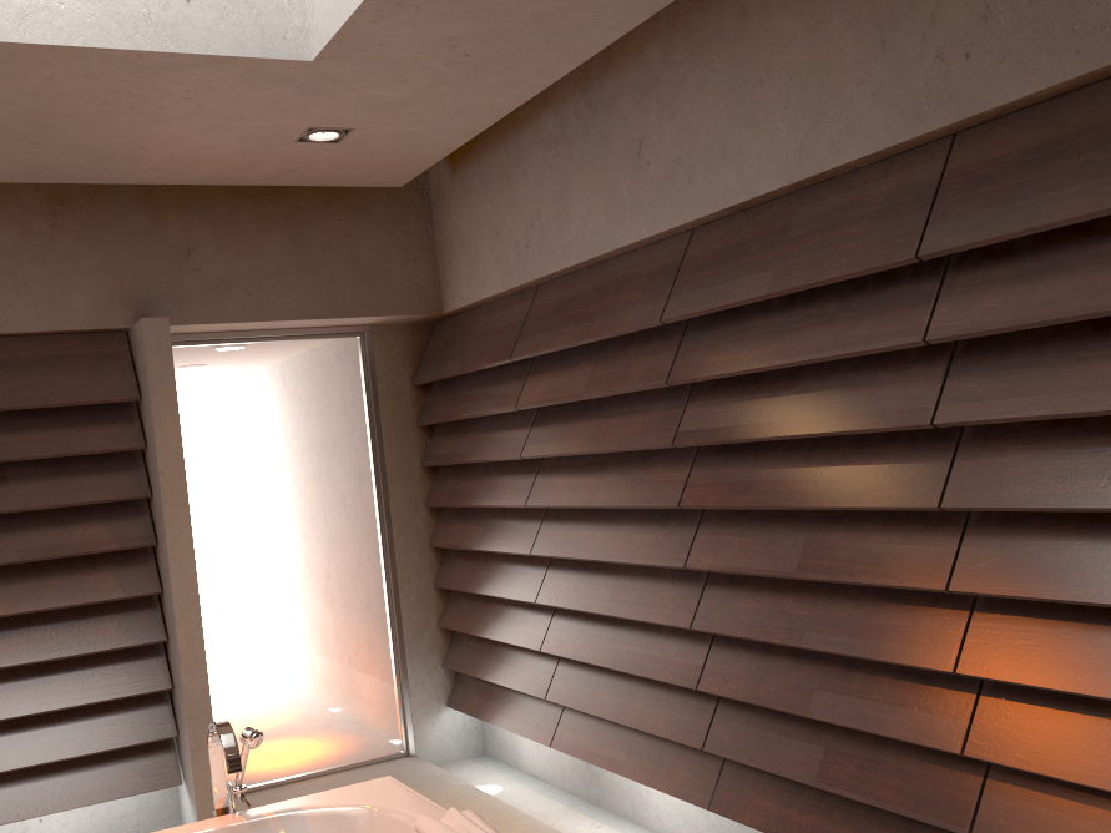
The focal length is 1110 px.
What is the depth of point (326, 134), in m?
3.74
